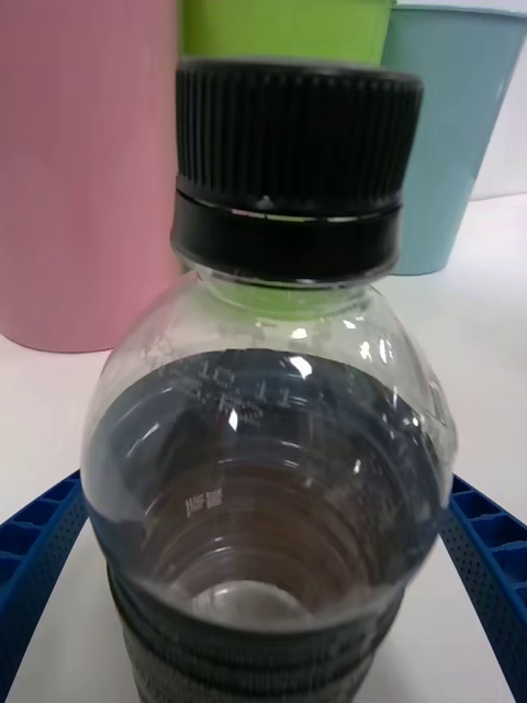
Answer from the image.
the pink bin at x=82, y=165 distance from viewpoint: 9.6 inches
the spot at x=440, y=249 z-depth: 17.7 inches
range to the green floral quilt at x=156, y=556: not in this picture
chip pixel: chip not found
